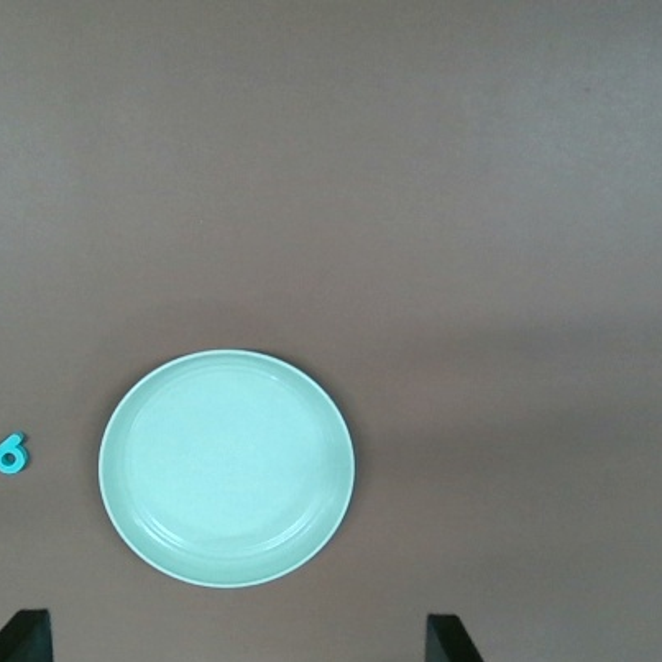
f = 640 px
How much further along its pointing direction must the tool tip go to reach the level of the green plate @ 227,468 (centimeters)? Around 34.9cm to go.
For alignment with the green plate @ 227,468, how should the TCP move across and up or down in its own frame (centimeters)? Move 3.4cm to the left and 3.9cm down.
